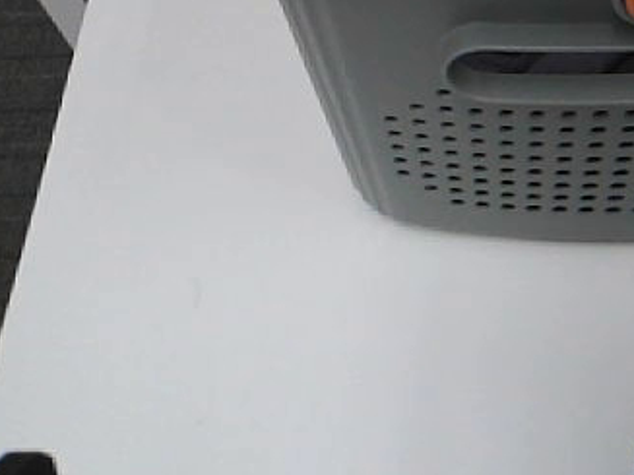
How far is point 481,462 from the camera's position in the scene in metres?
0.374

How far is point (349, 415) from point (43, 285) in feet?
0.526

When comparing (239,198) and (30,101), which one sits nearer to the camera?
(239,198)

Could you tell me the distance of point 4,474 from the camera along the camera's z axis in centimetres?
10.7

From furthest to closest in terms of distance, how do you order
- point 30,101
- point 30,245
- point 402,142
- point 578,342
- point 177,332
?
point 30,101, point 30,245, point 177,332, point 578,342, point 402,142

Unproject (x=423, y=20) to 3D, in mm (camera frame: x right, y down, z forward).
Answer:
(31, -63, 278)

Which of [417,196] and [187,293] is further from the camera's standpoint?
[187,293]

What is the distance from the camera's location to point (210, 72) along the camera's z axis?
0.488 metres

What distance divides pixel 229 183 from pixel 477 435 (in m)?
0.168

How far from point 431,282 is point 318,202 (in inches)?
2.63

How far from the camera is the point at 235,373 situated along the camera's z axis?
0.412 metres

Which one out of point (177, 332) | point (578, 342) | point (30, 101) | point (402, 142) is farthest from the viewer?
point (30, 101)

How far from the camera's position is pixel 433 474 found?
37.6 cm

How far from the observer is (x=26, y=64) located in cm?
142.3

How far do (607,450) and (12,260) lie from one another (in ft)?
3.444

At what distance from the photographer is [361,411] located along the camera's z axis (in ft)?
1.289

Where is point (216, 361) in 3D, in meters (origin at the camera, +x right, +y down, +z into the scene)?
(-0.044, 0.054, 0.416)

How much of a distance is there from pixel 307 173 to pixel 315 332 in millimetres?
80

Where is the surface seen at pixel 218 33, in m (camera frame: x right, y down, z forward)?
(-0.051, -0.105, 0.499)

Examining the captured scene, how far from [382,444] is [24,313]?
179 millimetres

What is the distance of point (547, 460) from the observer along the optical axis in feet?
1.212

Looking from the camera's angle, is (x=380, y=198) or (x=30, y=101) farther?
(x=30, y=101)

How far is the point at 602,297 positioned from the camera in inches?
15.56
